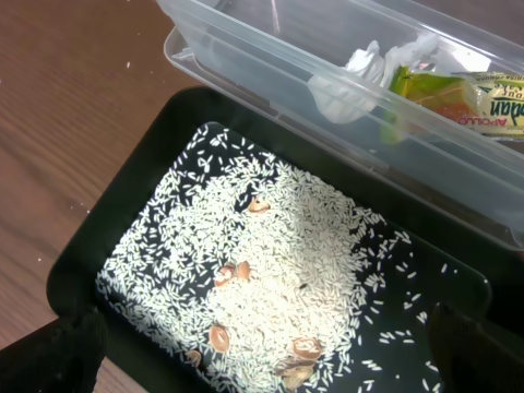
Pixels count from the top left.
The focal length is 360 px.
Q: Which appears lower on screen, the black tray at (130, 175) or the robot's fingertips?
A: the robot's fingertips
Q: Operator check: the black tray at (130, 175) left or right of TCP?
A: left
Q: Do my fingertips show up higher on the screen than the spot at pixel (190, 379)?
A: yes
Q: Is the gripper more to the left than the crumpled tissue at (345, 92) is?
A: yes
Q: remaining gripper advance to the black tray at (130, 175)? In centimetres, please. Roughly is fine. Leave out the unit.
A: 17
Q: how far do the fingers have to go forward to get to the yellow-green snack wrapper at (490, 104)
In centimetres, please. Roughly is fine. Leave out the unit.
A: 18
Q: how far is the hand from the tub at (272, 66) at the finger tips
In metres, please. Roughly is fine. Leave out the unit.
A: 0.17
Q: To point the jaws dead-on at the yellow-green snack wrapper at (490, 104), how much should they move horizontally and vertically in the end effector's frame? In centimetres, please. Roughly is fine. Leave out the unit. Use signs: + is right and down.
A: (16, -2)
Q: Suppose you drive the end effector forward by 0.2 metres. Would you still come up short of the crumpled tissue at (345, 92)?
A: no
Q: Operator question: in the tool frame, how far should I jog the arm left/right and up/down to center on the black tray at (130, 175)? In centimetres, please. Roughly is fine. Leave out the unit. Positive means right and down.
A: (-10, 3)
